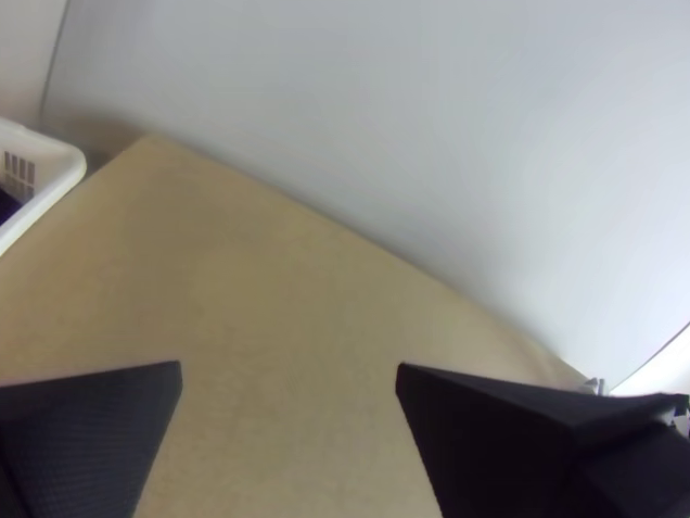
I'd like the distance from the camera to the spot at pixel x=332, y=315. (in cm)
46.4 cm

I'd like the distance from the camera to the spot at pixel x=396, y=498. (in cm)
32.4 cm

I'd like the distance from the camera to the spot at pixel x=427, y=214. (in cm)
72.6 cm

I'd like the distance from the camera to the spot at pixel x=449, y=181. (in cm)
68.2 cm

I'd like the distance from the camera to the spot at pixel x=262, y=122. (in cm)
63.8 cm

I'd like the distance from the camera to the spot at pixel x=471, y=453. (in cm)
6.8 cm

